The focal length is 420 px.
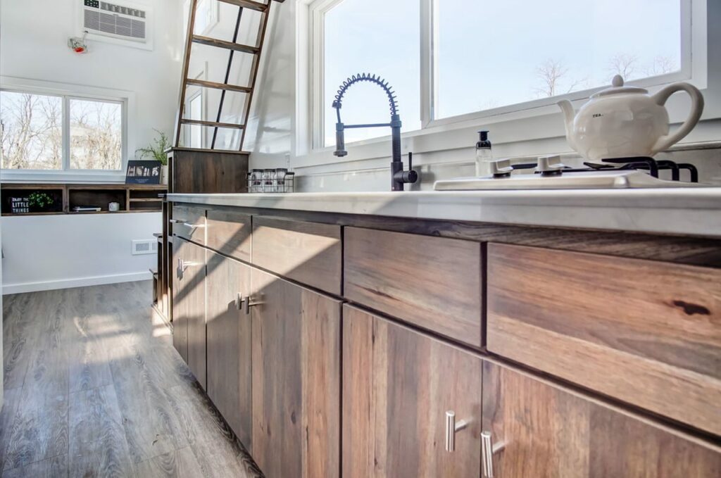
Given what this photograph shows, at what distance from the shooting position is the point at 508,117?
1237 millimetres

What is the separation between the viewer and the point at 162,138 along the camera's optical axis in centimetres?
504

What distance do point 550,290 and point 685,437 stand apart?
0.17 metres

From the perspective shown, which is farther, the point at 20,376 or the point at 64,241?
the point at 64,241

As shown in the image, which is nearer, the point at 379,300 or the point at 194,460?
the point at 379,300

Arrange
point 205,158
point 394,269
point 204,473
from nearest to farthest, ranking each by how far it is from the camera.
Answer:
point 394,269 → point 204,473 → point 205,158

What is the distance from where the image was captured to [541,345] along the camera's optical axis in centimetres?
49

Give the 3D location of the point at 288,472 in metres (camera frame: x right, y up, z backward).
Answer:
(-0.19, -0.61, -1.10)

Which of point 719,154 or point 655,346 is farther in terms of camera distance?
point 719,154

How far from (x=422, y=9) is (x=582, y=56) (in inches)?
26.5

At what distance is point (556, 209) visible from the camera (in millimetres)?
448

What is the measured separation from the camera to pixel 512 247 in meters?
0.52

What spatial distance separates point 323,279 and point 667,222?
2.14ft

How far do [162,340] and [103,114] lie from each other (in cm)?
333

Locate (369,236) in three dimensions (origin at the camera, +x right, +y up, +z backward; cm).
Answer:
(2, 0, -77)

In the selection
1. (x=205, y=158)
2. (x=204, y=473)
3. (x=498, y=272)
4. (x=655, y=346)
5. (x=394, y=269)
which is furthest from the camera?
(x=205, y=158)

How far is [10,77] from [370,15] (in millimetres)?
4268

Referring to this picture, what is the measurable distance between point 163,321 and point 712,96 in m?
3.31

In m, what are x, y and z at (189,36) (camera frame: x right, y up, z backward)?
(-1.04, 1.23, -2.55)

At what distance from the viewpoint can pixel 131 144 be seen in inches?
192

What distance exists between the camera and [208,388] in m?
1.74

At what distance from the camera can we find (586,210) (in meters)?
0.42

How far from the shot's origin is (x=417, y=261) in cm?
66
